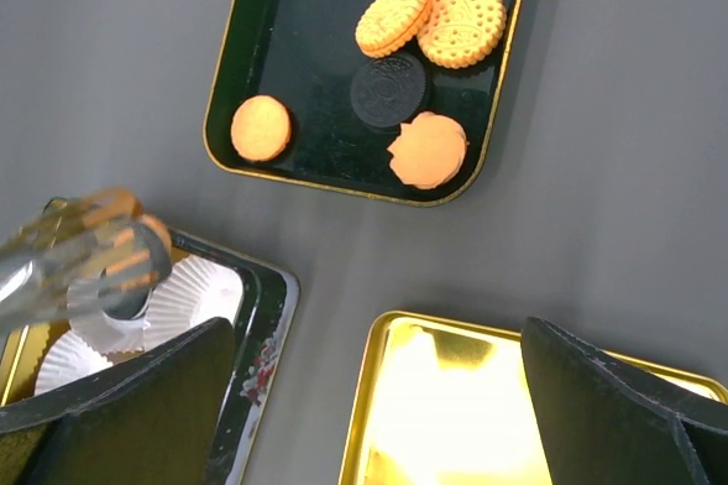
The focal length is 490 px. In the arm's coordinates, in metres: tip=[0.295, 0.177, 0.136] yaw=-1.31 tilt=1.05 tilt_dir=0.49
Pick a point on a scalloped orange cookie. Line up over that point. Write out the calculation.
Scalloped orange cookie: at (464, 30)
Where the gripper would land: (457, 328)
Gap right in the image: about 0.009 m
Gap up in the image: about 0.158 m
Image right, in the arm's axes = (cos(yaw), sin(yaw)) = (cos(-1.31), sin(-1.31)) = (0.258, -0.966)
Image up, in the arm's axes = (-sin(yaw), cos(yaw)) = (0.966, 0.258)
Move = gap right * image right + gap up * image up = 0.009 * (0.258, -0.966) + 0.158 * (0.966, 0.258) = (0.155, 0.032) m
New position = tip + move = (0.295, 0.177) + (0.155, 0.032) = (0.450, 0.209) m
Length of the move = sqrt(0.155^2 + 0.032^2) = 0.158 m
Lined up to begin with (within 0.02 m)? 0.158 >= 0.02, so no
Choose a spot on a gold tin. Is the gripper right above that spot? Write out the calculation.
Gold tin: at (444, 478)
Where the gripper would land: (457, 328)
Gap right in the image: about -0.010 m
Gap up in the image: about -0.080 m
Image right, in the arm's axes = (cos(yaw), sin(yaw)) = (cos(-1.31), sin(-1.31)) = (0.258, -0.966)
Image up, in the arm's axes = (-sin(yaw), cos(yaw)) = (0.966, 0.258)
Move = gap right * image right + gap up * image up = -0.010 * (0.258, -0.966) + (-0.080) * (0.966, 0.258) = (-0.080, -0.011) m
New position = tip + move = (0.295, 0.177) + (-0.080, -0.011) = (0.215, 0.166) m
Length of the move = sqrt((-0.080)^2 + (-0.011)^2) = 0.081 m
Lined up (within 0.02 m)? 0.081 >= 0.02, so no
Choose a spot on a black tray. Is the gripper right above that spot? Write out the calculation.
Black tray: at (291, 48)
Where the gripper would land: (457, 328)
Gap right in the image: about -0.107 m
Gap up in the image: about 0.179 m
Image right, in the arm's axes = (cos(yaw), sin(yaw)) = (cos(-1.31), sin(-1.31)) = (0.258, -0.966)
Image up, in the arm's axes = (-sin(yaw), cos(yaw)) = (0.966, 0.258)
Move = gap right * image right + gap up * image up = -0.107 * (0.258, -0.966) + 0.179 * (0.966, 0.258) = (0.145, 0.150) m
New position = tip + move = (0.295, 0.177) + (0.145, 0.150) = (0.440, 0.327) m
Length of the move = sqrt(0.145^2 + 0.150^2) = 0.209 m
Lined up (within 0.02 m)? 0.209 >= 0.02, so no
